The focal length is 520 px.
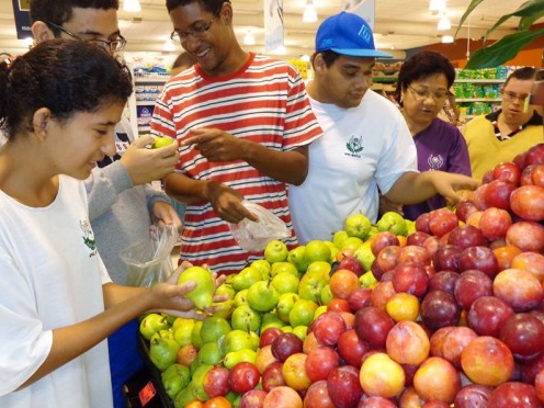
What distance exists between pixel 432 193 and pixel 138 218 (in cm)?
123

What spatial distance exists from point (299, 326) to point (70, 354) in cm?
58

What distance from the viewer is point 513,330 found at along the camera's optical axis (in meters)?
0.84

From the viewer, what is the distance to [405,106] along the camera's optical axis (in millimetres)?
3197

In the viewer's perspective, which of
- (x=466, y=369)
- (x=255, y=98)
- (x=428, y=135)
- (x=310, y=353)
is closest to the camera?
(x=466, y=369)

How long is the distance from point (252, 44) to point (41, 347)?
17.0 meters

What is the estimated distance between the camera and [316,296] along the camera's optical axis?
61.6 inches

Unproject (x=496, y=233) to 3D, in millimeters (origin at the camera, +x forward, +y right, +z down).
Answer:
(1154, 497, 64)

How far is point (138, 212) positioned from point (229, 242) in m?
0.41

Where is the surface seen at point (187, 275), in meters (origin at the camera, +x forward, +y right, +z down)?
(1.52, -0.25, 0.21)

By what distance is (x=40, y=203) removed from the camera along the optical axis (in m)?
1.33

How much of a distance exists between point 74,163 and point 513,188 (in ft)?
3.46

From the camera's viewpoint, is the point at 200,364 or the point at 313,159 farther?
the point at 313,159

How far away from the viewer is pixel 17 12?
26.4ft

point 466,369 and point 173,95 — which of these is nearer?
point 466,369

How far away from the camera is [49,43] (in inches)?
50.4

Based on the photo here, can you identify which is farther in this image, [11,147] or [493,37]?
[493,37]

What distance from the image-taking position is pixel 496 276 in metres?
1.00

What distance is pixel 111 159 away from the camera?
2038 millimetres

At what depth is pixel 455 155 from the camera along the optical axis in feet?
10.2

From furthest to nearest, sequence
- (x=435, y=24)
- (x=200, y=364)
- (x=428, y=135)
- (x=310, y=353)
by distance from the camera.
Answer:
(x=435, y=24), (x=428, y=135), (x=200, y=364), (x=310, y=353)

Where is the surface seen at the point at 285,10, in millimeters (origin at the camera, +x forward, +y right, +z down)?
(13802, 364, -5116)

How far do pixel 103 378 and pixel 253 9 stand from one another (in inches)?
496
